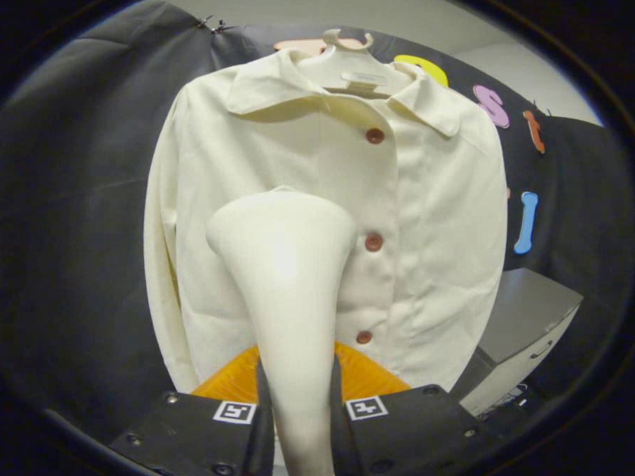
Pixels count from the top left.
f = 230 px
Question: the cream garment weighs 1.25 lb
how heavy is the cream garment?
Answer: the cream garment weighs 1.25 lb.

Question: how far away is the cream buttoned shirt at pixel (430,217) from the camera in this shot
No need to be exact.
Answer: around 19 cm

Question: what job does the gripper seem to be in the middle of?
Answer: probably steaming or tending to a hanging garment

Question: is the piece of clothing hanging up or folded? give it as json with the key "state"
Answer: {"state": "hanging"}

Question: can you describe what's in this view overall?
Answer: a cream collared garment with brown buttons hangs on a pale hanger in front of a dark backdrop. a gripper with marker tags holds a smooth white object with a flared end in front of it. there are colourful shapes stuck on the backdrop and a grey box-like thing on the lower right.

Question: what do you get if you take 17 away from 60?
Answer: 60 minus 17 is 43.

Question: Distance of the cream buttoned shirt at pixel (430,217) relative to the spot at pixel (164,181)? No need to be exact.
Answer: around 25 cm

